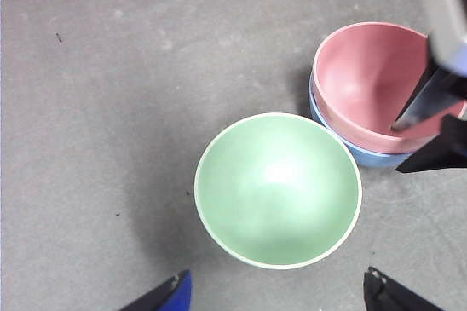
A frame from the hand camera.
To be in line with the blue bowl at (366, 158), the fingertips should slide 8.6 centimetres right.
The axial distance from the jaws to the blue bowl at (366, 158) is 25.5 centimetres.
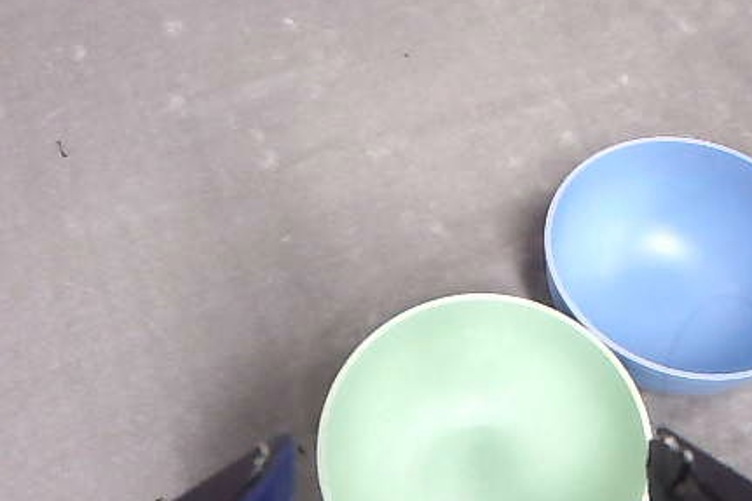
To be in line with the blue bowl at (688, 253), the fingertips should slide 13.0 centimetres right.
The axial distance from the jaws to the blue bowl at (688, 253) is 34.4 centimetres.
